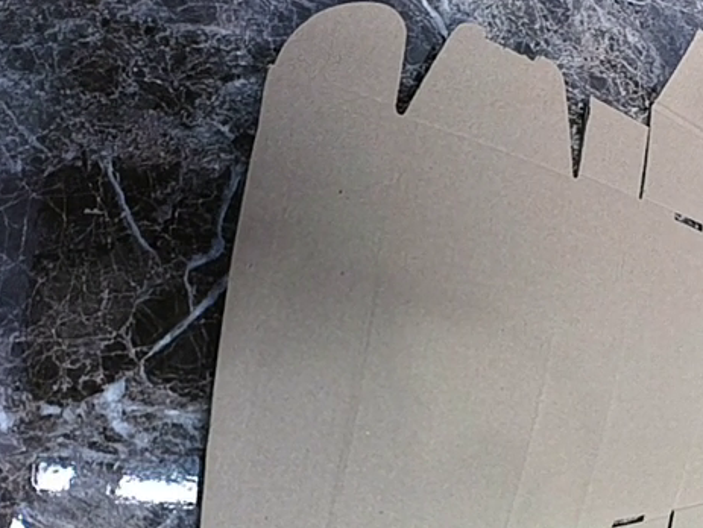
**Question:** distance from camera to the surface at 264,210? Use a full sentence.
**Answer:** The estimated depth of the surface at 264,210 from the camera is 170 millimeters.

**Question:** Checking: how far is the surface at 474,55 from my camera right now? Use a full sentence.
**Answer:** The camera sees the surface at 474,55 at a depth of 198 millimeters.

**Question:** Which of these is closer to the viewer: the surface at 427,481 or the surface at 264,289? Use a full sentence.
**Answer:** From the camera's viewpoint, the closer of the surface at 427,481 and the surface at 264,289 is the surface at 264,289.

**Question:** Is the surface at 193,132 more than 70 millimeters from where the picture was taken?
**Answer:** Yep.

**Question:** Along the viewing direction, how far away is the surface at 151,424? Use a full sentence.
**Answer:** The range from the camera to the surface at 151,424 is 163 millimeters.

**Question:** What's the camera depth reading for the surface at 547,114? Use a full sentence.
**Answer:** From where the picture was taken, the surface at 547,114 is about 211 millimeters away.

